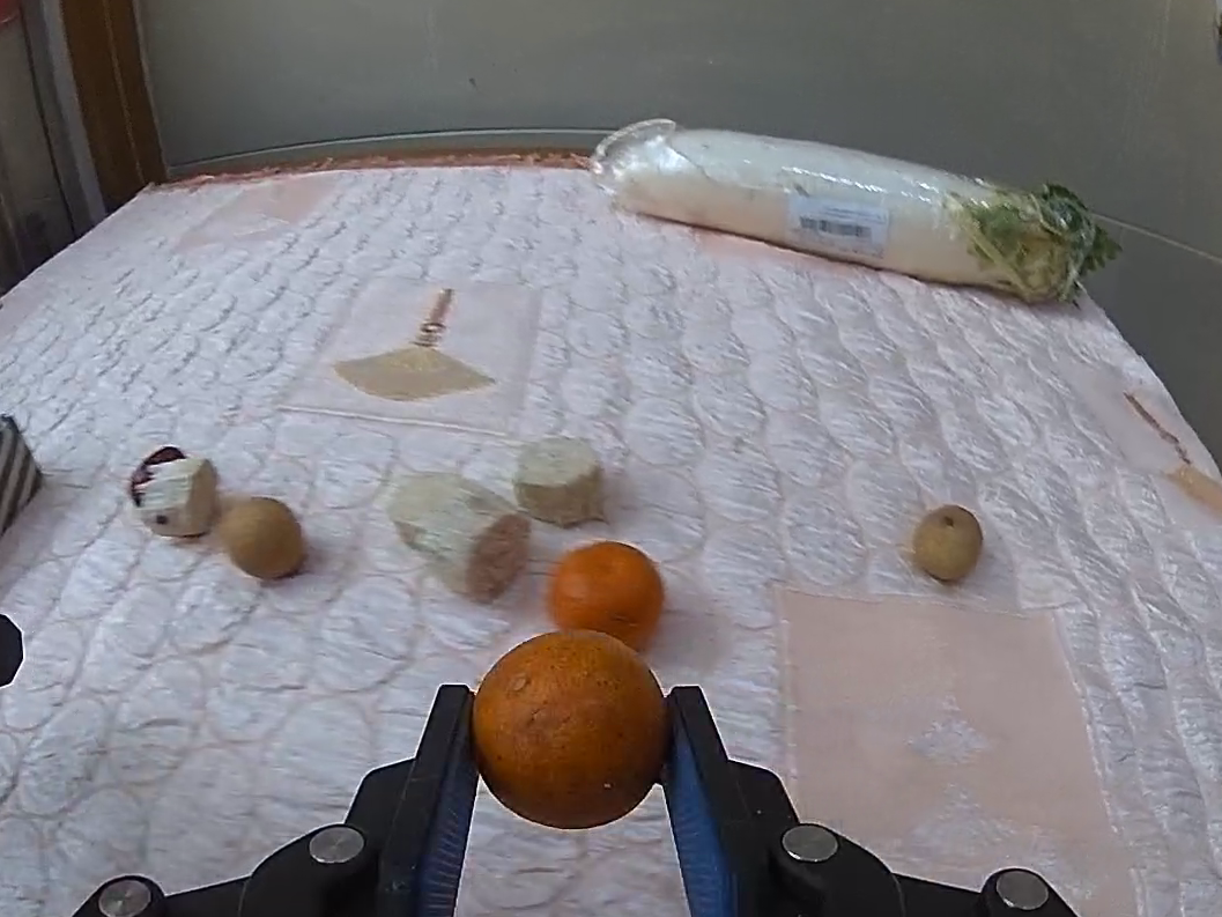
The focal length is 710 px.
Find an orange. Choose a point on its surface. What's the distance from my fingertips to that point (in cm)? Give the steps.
Where the fingertips would meet: pixel (560, 725), depth: about 12.9 cm
Orange: pixel (572, 732), depth: about 10.0 cm
Ahead = object depth - fingertip depth = 10.0 - 12.9 = -2.9 cm
Right of the fingertips: about 0.1 cm
Down from the fingertips: about -0.7 cm
Distance = sqrt(ahead^2 + right^2 + down^2) = sqrt((-2.9)^2 + 0.1^2 + (-0.7)^2) = 3.0 cm
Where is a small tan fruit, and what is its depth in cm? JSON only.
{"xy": [945, 545], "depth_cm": 20.4}
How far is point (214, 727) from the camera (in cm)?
18.1
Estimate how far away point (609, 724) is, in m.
0.101
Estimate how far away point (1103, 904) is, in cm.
12.7
